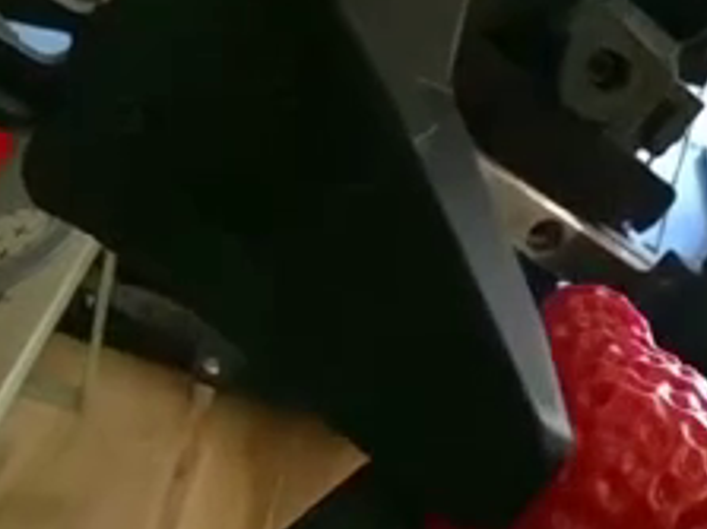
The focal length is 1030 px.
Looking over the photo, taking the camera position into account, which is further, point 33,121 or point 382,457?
point 33,121

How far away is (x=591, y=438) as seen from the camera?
83 millimetres

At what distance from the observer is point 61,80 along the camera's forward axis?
0.131 meters

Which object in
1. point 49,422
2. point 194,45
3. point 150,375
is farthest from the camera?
point 150,375

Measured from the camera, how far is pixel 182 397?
58.8 centimetres

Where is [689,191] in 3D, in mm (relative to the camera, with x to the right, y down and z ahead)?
(941, -204, 2779)

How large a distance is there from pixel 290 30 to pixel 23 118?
0.040m

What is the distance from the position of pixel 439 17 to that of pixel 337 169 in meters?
0.024

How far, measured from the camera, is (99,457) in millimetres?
543

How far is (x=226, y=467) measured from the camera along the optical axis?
558 mm

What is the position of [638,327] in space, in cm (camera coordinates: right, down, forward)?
(2.8, 0.6, 9.7)

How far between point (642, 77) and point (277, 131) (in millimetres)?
66

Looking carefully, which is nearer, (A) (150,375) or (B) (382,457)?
(B) (382,457)

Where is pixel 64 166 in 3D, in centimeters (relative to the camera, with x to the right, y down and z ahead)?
(-3.4, -1.2, 12.9)

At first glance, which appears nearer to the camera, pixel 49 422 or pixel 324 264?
pixel 324 264

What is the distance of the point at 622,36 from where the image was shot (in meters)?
0.154

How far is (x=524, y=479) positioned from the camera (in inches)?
3.18

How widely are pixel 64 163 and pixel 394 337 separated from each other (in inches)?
2.18

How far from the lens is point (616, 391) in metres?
0.085

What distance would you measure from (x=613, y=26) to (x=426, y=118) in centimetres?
6.3

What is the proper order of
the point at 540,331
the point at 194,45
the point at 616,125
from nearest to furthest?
1. the point at 540,331
2. the point at 194,45
3. the point at 616,125

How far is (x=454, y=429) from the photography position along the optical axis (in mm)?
85
